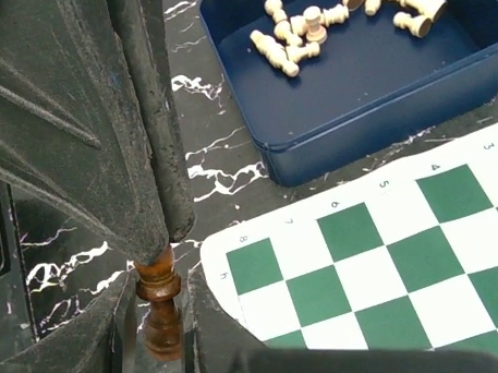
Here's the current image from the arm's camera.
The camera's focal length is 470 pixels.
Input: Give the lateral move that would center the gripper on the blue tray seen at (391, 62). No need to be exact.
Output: 0.18 metres right
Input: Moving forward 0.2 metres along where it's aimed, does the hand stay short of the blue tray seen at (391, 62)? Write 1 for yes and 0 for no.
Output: 1
